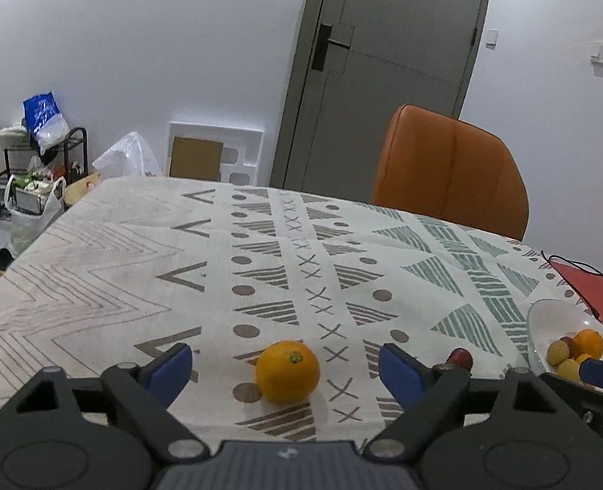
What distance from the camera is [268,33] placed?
1.343 meters

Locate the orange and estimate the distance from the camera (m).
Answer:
(287, 371), 0.184 m

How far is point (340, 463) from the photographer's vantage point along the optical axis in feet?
0.174

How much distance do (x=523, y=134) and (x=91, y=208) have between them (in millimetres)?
1437

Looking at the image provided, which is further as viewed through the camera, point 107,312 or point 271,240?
point 271,240

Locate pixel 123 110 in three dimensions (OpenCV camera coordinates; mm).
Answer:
(-862, -674, 1428)

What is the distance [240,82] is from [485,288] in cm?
143.9

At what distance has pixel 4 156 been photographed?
1348 mm

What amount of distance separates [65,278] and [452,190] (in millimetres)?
811

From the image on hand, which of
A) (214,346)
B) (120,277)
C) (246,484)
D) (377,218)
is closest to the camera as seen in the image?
(246,484)

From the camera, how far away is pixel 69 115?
4.530ft

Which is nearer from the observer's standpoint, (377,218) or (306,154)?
(377,218)

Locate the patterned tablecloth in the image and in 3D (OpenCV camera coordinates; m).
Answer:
(106, 263), at (-0.170, 0.015, 0.265)

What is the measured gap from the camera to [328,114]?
1558mm

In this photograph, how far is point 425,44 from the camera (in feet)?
4.581

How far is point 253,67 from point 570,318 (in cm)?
152.6

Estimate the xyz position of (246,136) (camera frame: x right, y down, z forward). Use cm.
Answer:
(-25.8, -51.8, 156.4)

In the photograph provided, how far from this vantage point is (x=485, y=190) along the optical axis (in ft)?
2.566

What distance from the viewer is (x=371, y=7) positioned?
1297mm
